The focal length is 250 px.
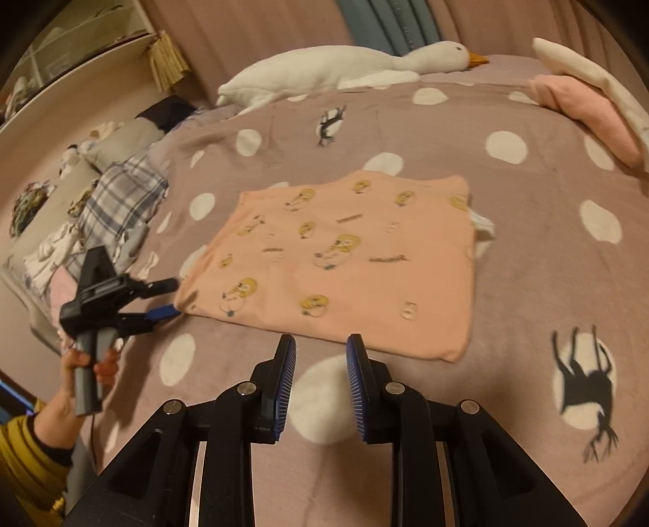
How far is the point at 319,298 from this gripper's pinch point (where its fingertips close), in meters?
0.091

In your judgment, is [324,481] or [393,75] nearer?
[324,481]

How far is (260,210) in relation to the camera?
0.377 metres

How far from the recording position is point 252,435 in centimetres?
6.4

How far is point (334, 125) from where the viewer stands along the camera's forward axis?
39.5 cm

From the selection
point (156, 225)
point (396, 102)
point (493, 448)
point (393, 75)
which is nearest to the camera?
point (493, 448)

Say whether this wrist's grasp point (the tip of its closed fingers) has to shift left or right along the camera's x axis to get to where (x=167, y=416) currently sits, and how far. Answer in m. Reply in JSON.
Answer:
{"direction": "left", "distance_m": 0.051}

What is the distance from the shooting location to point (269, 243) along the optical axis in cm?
30.6

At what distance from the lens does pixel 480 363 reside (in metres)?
0.132

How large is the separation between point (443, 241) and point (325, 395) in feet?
0.512

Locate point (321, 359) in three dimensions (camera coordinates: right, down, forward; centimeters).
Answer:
(-0.2, 6.0, 18.1)

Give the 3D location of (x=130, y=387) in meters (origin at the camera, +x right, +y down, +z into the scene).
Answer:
(-0.256, 0.143, 0.234)

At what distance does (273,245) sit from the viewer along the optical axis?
0.299 m

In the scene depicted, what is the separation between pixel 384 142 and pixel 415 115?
0.074 m

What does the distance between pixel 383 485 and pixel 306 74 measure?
0.702 metres

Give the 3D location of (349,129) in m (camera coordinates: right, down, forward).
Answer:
(0.043, -0.260, 0.376)

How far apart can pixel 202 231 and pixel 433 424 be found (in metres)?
0.473

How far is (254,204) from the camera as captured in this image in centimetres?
40.2

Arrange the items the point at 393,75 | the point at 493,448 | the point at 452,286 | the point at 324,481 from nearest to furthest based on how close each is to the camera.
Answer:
the point at 493,448 → the point at 324,481 → the point at 452,286 → the point at 393,75

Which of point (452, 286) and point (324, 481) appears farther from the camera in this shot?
point (452, 286)

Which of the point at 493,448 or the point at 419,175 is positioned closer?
the point at 493,448

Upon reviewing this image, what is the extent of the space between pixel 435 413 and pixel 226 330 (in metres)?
0.215

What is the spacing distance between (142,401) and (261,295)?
0.198 meters

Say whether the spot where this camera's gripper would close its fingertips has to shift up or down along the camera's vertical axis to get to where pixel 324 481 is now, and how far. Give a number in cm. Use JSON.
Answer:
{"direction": "down", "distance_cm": 8.9}

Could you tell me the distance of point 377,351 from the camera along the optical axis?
0.171 meters

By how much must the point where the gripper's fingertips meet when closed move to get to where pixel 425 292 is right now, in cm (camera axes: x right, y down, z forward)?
(7.7, -2.6, 5.3)

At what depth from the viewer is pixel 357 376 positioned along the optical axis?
0.088 metres
